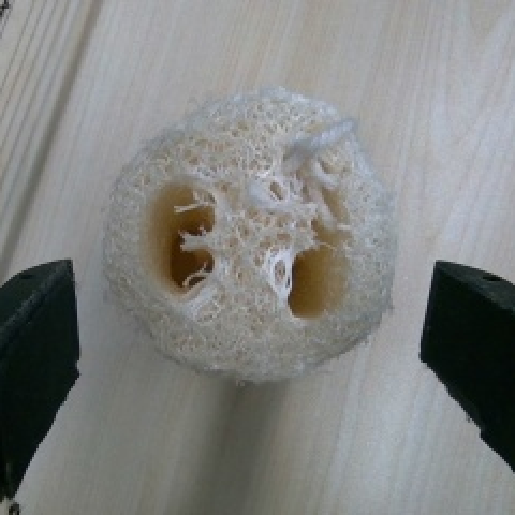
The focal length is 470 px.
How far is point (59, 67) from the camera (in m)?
0.186
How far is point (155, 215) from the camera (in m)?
0.099
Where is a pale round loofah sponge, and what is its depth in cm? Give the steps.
Position in the image: (249, 252)
Opposite edges: (125, 305), (373, 177)
Span in the image = sqrt((373 - 125)^2 + (305 - 177)^2) = 279 px
True span: about 5.7 cm
Distance = focal length * true span / span in the image = 470 * 5.7 / 279 = 9.6 cm
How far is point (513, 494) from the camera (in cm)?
16.0
